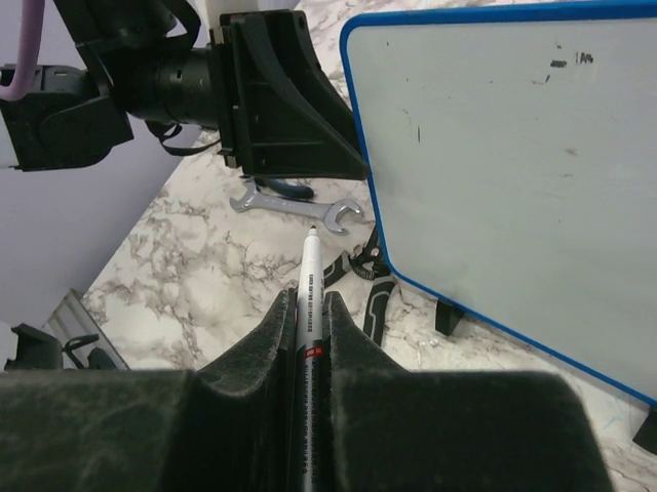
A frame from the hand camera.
The white marker at column 309, row 256 sits 169 mm from the camera.
Taking depth into account, the white marker at column 309, row 256 and point column 104, row 107 are 208 mm apart.
Comparing point column 608, row 105 and point column 363, row 139, the more distant object is point column 363, row 139.
The depth gap between point column 77, row 470 and the farther point column 301, row 93 is 257 mm.
From where the picture was taken, point column 104, row 107 is about 274 mm away.
In this photo, of point column 209, row 356 and point column 495, row 325, the more distant one is point column 209, row 356.
